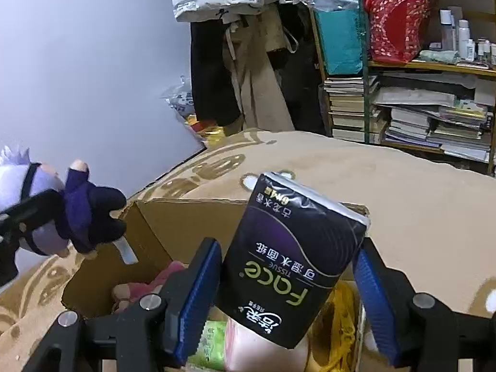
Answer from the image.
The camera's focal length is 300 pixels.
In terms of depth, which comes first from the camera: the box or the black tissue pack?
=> The black tissue pack.
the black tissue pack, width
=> 4.3 cm.
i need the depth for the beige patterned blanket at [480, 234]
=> 29.8 cm.
